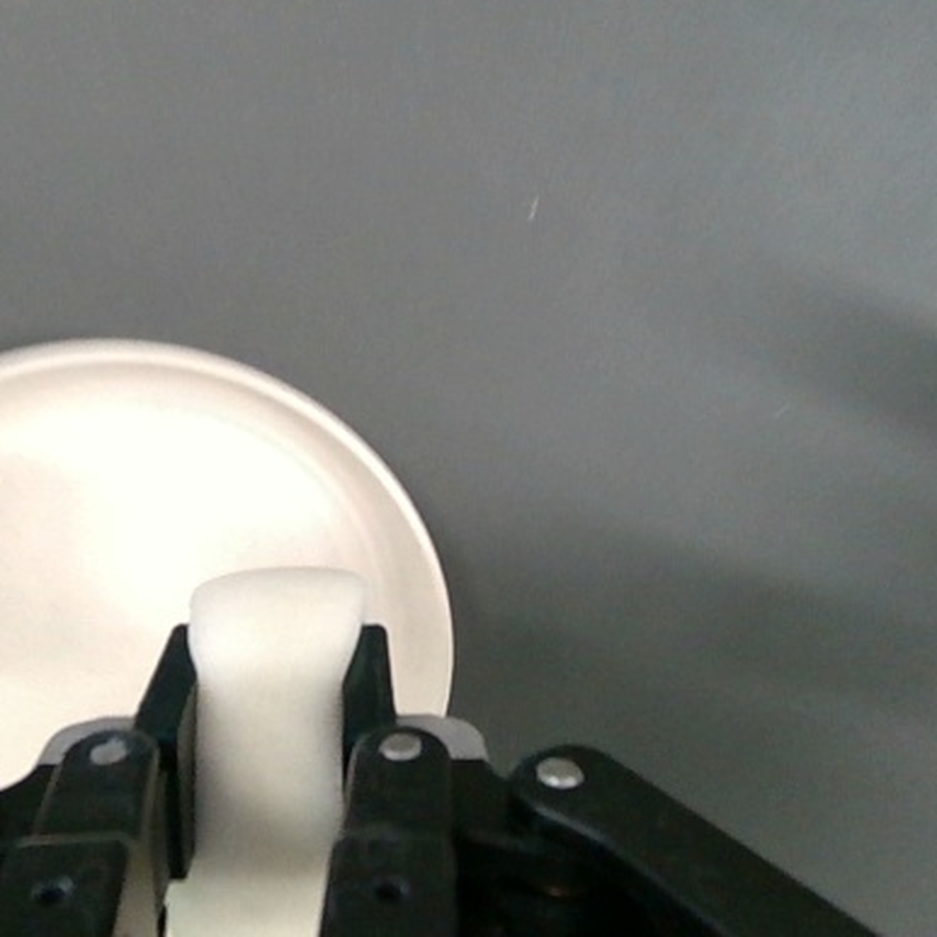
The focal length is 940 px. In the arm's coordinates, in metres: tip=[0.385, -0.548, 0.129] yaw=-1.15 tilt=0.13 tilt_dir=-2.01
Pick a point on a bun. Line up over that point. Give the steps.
Bun: at (270, 707)
Where the gripper would land: (281, 720)
Offset right in the picture ≈ -0.002 m
Offset up in the picture ≈ 0.018 m
Picture right, in the arm's axes = (cos(yaw), sin(yaw)) = (cos(-1.15), sin(-1.15)) = (0.408, -0.913)
Picture up, in the arm's axes = (-sin(yaw), cos(yaw)) = (0.913, 0.408)
Move = offset right · picture right + offset up · picture up = -0.002 · (0.408, -0.913) + 0.018 · (0.913, 0.408) = (0.016, 0.009) m
Target = tip + move = (0.385, -0.548) + (0.016, 0.009) = (0.401, -0.539) m
Distance to move = √(0.016² + 0.009²) = 0.018 m
Lined up already (within 0.02 m)? 0.018 < 0.02, so yes
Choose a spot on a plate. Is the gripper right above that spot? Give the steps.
Plate: at (18, 525)
Where the gripper would land: (281, 720)
Offset right in the picture ≈ -0.078 m
Offset up in the picture ≈ -0.009 m, ignoring height (the point only appears above the landing spot because of the viewpoint)
Picture right, in the arm's axes = (cos(yaw), sin(yaw)) = (cos(-1.15), sin(-1.15)) = (0.408, -0.913)
Picture up, in the arm's axes = (-sin(yaw), cos(yaw)) = (0.913, 0.408)
Move = offset right · picture right + offset up · picture up = -0.078 · (0.408, -0.913) + (-0.009) · (0.913, 0.408) = (-0.040, 0.068) m
Target = tip + move = (0.385, -0.548) + (-0.040, 0.068) = (0.345, -0.480) m
Distance to move = √((-0.040)² + 0.068²) = 0.079 m
Lined up (within 0.02 m)? 0.079 ≥ 0.02, so no
